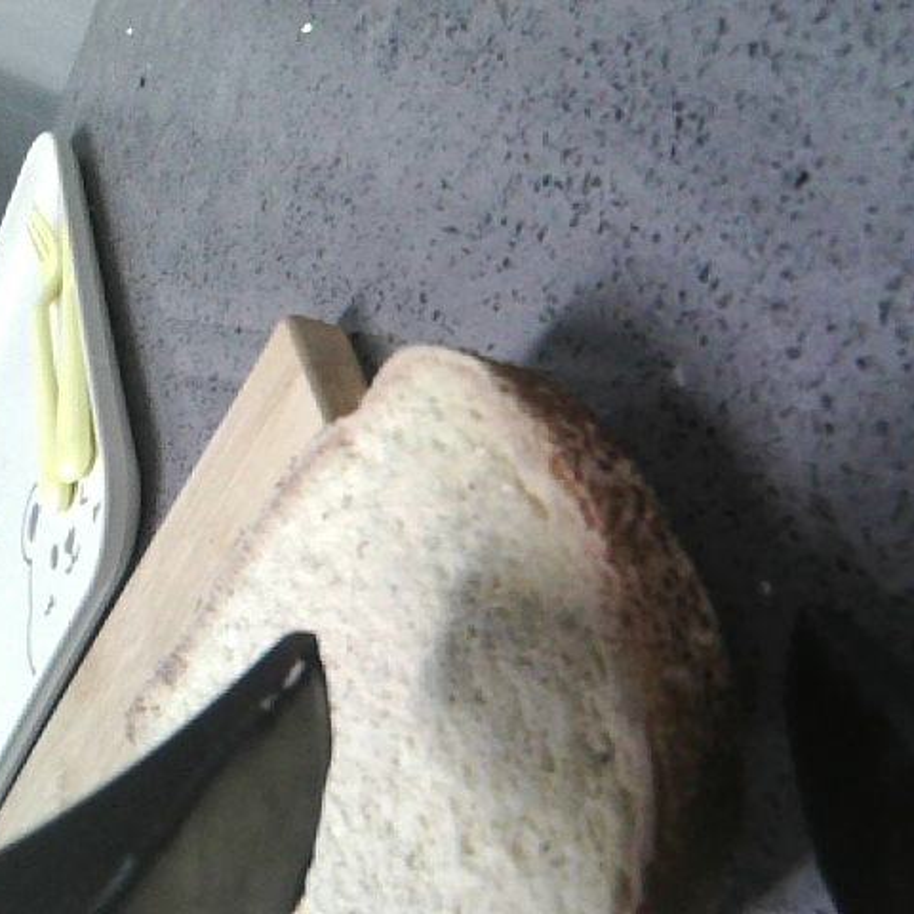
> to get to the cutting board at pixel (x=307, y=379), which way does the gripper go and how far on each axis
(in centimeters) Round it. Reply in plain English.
Estimate: 6 cm to the left, 1 cm up and 11 cm forward.
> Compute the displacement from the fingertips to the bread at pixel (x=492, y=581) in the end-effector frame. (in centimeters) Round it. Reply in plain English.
Move 1 cm to the left, 0 cm up and 2 cm forward.
